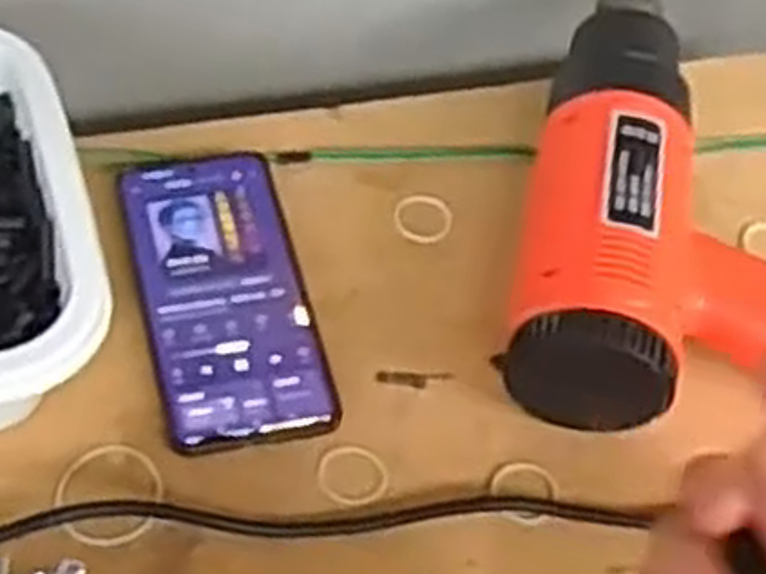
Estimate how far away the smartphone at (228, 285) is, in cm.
61.6
